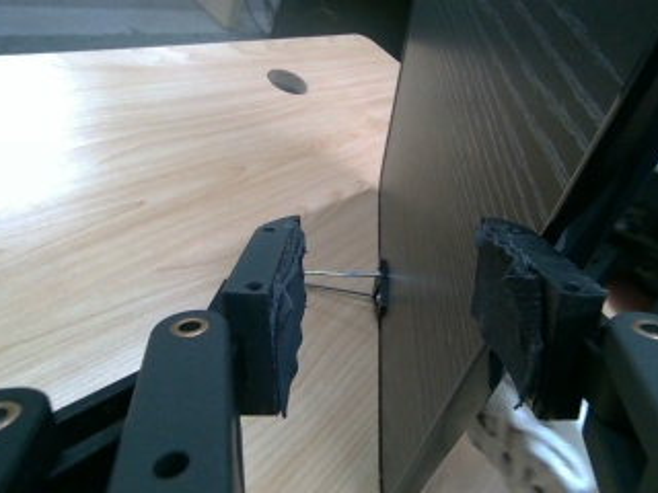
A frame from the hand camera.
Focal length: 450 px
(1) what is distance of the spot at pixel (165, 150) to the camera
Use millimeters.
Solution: approx. 375 millimeters
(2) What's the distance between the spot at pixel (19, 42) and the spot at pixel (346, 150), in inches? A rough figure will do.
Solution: approx. 57 inches
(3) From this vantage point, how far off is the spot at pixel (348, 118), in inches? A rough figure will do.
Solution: approx. 21 inches
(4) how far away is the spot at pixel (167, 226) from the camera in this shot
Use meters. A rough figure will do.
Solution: approx. 0.33 meters
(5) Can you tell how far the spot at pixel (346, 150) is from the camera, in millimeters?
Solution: approx. 476 millimeters
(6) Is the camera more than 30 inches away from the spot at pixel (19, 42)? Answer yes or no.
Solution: yes
